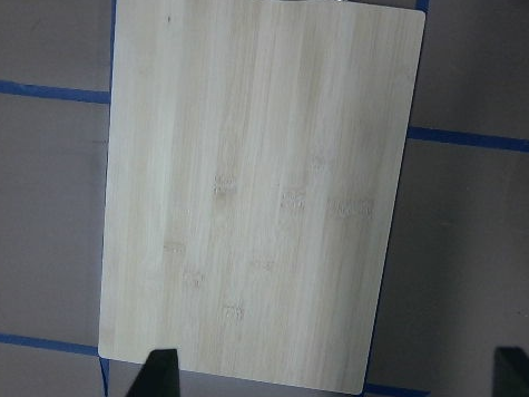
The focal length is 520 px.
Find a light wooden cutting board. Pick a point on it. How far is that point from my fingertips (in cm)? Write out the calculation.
Where the fingertips would meet: pixel (331, 361), depth ≈ 16.0 cm
Light wooden cutting board: pixel (260, 112), depth ≈ 42.0 cm
Forward = object depth - fingertip depth = 42.0 - 16.0 = 26.0 cm
Right of the fingertips ≈ -3.8 cm
Down from the fingertips ≈ -11.0 cm
Straight-line distance = √(forward² + right² + down²) = √(26.0² + (-3.8)² + (-11.0)²) = 28.5 cm
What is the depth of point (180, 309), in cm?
45.8
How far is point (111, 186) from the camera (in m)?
0.441
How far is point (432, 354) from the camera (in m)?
0.462
